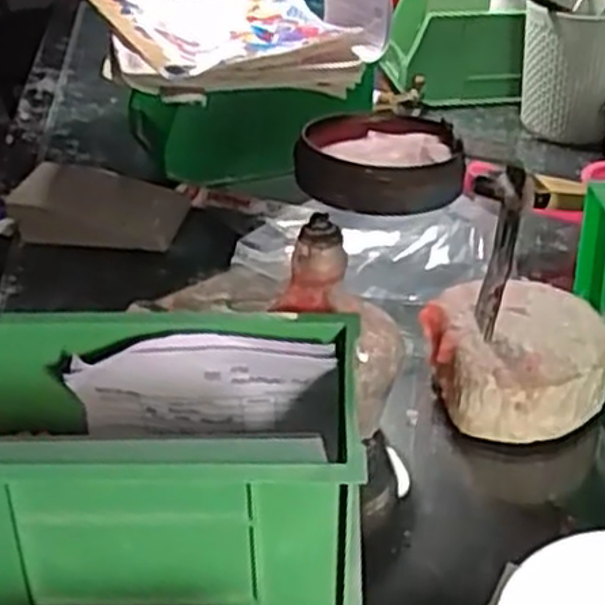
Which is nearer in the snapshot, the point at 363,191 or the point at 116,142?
the point at 363,191

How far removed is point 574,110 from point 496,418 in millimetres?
405

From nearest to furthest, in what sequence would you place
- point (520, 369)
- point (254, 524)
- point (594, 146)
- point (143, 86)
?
point (254, 524)
point (520, 369)
point (143, 86)
point (594, 146)

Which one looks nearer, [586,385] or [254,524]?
[254,524]

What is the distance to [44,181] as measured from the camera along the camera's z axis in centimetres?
62.2

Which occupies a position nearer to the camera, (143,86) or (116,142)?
(143,86)

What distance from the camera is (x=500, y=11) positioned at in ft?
2.648

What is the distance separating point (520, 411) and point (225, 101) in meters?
0.321

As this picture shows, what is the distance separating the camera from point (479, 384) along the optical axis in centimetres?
42.7

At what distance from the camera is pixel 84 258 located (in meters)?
0.614

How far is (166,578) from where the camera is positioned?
12.93 inches

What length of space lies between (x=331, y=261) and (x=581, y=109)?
1.408ft

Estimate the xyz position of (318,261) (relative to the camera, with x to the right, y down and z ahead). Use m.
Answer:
(0.007, -0.018, 0.402)

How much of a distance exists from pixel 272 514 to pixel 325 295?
0.126 metres

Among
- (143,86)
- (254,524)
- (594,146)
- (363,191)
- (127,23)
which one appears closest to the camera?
(254,524)

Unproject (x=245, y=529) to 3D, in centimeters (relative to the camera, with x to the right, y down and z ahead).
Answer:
(-1.9, 7.6, 31.6)

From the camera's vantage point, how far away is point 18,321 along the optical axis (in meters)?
0.378

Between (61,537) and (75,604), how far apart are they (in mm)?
32

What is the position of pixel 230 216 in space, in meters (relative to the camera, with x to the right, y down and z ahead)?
(-0.048, -0.059, 0.630)

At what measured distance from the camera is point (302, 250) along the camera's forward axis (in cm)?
40.7

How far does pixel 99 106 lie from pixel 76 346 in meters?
0.527

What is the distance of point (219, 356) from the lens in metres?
0.366

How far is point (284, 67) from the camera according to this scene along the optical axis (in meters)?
0.605
